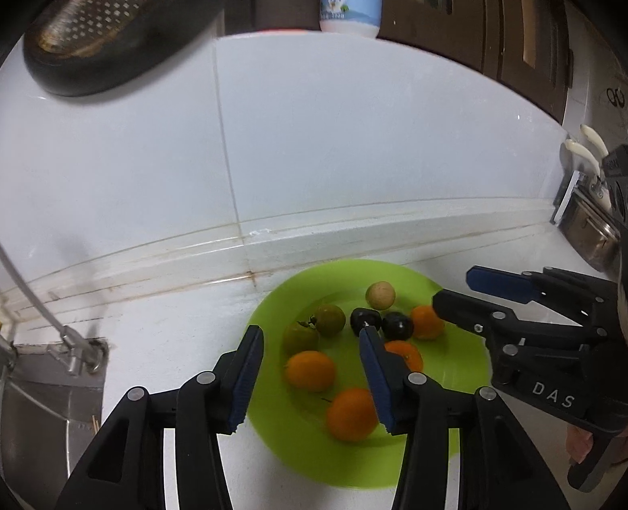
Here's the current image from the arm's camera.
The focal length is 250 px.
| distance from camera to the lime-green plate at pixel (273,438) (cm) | 13 |
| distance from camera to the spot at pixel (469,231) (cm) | 33 |
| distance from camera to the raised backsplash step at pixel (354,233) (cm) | 28 |
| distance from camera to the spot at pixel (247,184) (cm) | 22 |
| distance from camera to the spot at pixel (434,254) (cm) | 30 |
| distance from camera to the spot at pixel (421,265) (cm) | 29 |
